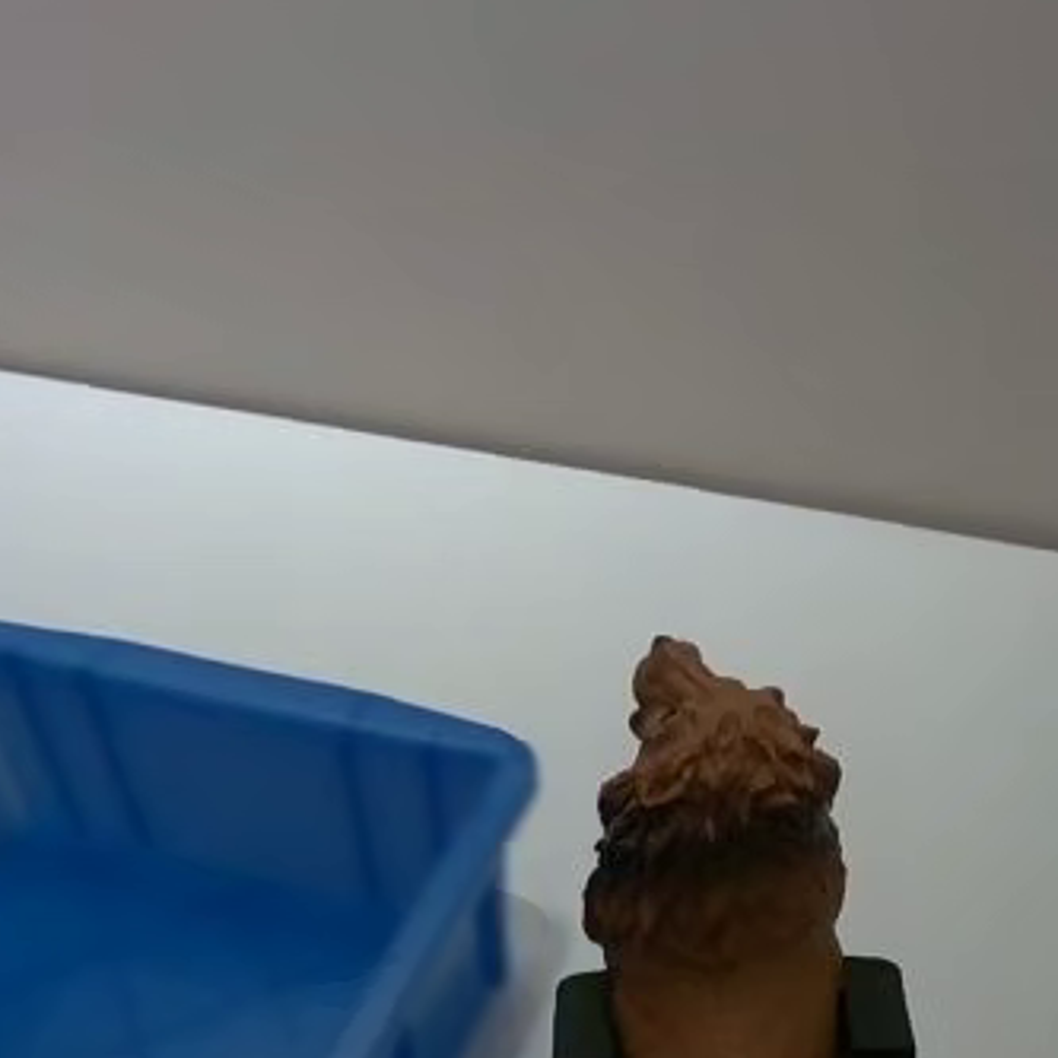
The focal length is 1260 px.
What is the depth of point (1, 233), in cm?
56.1
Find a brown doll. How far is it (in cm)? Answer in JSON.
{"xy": [716, 957], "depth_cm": 15.8}
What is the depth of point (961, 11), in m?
0.413
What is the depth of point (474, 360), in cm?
54.1
